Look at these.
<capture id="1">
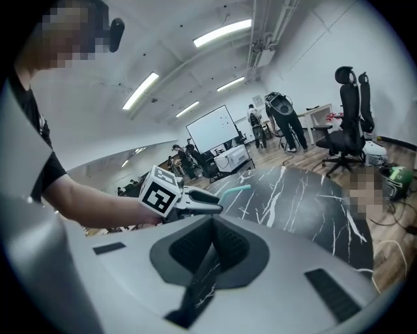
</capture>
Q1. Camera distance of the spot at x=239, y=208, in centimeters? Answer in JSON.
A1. {"result_cm": 35}

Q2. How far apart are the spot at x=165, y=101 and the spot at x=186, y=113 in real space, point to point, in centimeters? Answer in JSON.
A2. {"result_cm": 141}

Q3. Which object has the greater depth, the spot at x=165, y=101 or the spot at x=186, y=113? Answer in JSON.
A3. {"result": "spot at x=186, y=113"}

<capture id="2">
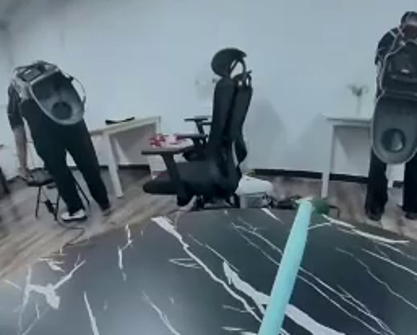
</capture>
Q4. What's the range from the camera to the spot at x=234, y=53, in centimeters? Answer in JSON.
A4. {"result_cm": 134}

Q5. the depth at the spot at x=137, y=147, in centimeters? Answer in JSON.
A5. {"result_cm": 364}

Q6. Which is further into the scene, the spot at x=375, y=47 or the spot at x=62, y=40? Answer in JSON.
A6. {"result": "spot at x=62, y=40"}

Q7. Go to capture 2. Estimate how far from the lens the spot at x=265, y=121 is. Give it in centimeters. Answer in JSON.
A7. {"result_cm": 277}

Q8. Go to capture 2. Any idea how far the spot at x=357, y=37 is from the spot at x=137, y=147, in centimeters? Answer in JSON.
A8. {"result_cm": 306}

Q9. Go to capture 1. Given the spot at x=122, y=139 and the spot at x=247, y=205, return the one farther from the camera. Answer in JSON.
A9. {"result": "spot at x=122, y=139"}

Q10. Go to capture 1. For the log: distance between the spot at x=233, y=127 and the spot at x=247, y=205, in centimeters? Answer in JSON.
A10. {"result_cm": 244}

